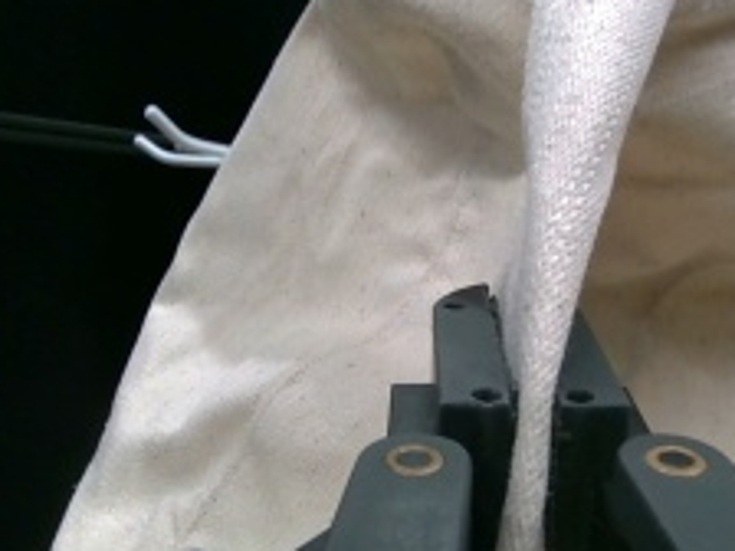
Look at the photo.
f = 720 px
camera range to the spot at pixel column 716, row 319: 16.3 centimetres
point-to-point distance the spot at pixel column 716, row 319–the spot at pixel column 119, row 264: 105.6 centimetres
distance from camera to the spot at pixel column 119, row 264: 111.7 centimetres
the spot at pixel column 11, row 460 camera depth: 109.5 centimetres
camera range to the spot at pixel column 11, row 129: 100.4 centimetres
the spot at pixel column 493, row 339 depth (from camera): 9.7 centimetres
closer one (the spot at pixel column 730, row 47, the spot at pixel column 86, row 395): the spot at pixel column 730, row 47
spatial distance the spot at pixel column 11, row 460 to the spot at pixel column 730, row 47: 117.3 centimetres
